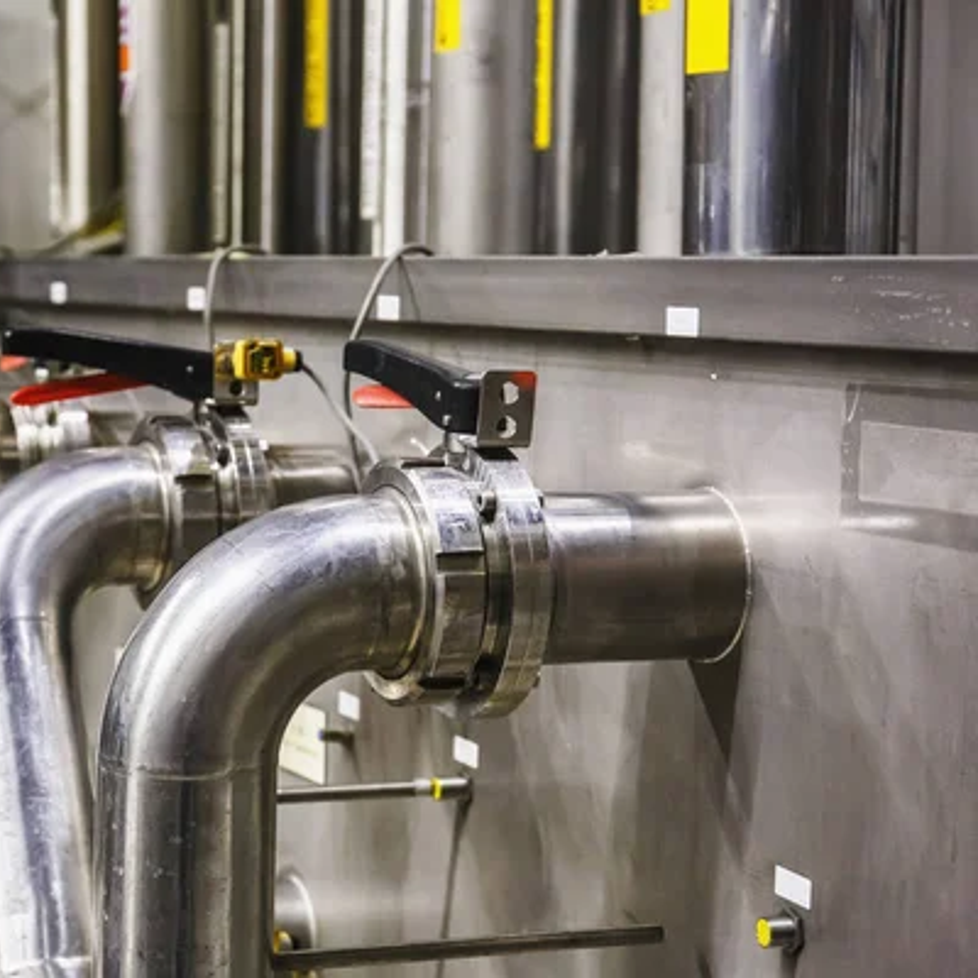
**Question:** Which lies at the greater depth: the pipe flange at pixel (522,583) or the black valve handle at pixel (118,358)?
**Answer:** The black valve handle

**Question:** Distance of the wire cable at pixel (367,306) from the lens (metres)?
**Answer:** 1.817 metres

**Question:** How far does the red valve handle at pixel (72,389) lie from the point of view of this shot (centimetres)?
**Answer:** 189.0 centimetres

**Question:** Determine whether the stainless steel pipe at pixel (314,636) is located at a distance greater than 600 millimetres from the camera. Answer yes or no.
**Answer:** Yes

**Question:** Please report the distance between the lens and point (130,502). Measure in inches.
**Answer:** 70.8 inches

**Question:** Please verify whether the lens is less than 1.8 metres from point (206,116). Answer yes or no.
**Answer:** No

